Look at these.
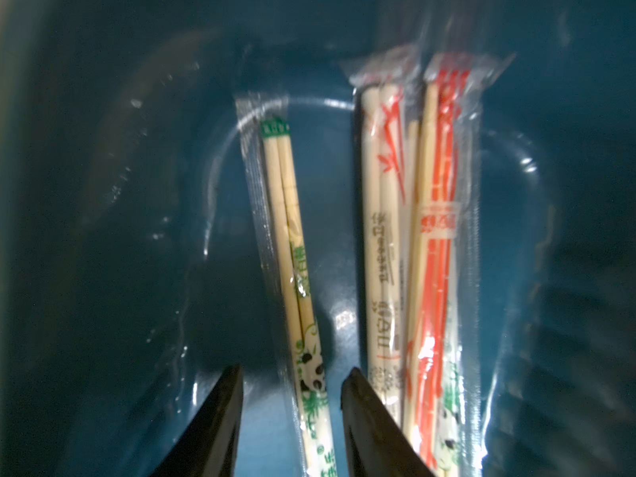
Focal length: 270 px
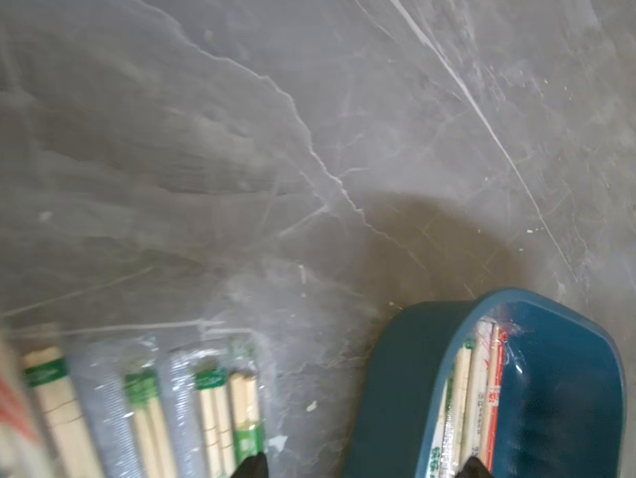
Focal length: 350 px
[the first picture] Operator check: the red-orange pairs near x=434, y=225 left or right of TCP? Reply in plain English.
Pretty sure it's right.

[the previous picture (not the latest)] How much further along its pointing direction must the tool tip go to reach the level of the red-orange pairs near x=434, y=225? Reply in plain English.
It's 20 millimeters.

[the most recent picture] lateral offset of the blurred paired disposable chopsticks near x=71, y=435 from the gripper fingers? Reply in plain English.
98 millimeters to the left to line up with the blurred paired disposable chopsticks near x=71, y=435.

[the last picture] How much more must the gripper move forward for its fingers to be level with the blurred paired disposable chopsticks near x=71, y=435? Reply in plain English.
Around 22 millimeters to go.

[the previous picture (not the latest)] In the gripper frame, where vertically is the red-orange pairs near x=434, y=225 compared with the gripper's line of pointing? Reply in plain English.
About 49 millimeters up.

